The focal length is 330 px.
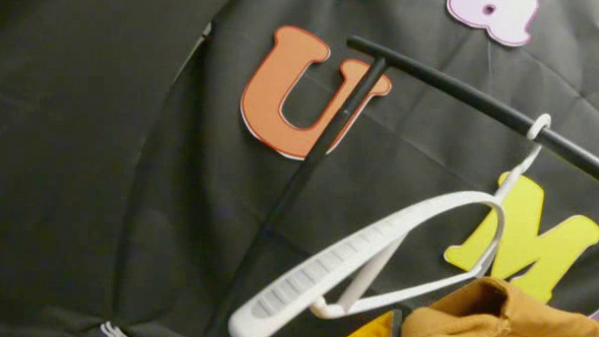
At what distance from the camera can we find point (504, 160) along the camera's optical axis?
553mm

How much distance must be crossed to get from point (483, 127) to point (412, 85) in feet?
0.581

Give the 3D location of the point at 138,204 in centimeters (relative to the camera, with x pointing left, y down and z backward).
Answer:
(46.4, 10.7, -83.3)

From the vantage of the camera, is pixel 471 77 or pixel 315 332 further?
pixel 315 332

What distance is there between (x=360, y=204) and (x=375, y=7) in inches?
19.85

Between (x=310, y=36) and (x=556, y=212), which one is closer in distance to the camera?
(x=556, y=212)

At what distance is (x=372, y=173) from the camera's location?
0.644m

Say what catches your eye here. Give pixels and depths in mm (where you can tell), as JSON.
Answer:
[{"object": "brown garment", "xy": [494, 323]}, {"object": "rail", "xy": [576, 156], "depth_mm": 167}]

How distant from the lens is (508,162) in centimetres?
55.0

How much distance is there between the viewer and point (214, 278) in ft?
2.646

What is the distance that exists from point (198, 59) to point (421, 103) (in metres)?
0.552

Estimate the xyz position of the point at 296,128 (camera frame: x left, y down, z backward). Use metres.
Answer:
(0.008, -0.096, -0.696)

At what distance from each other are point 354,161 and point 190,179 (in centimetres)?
41.2

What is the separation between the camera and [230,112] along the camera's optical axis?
2.406 feet

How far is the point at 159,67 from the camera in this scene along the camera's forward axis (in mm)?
680

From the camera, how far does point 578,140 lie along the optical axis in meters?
0.497

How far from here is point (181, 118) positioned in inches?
30.67
